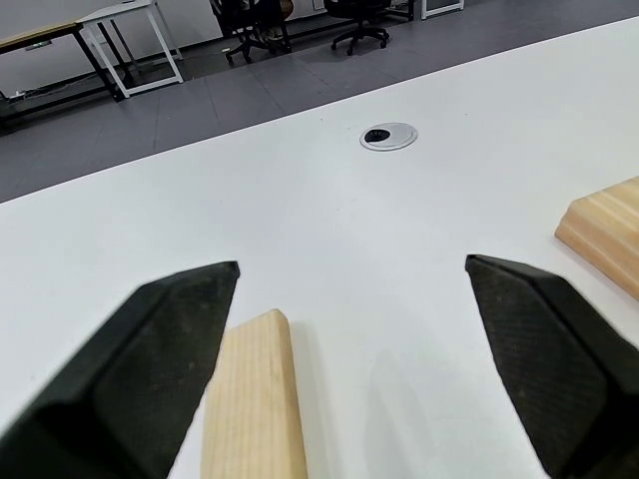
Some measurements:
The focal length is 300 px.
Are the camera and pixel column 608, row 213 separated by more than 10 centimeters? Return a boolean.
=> True
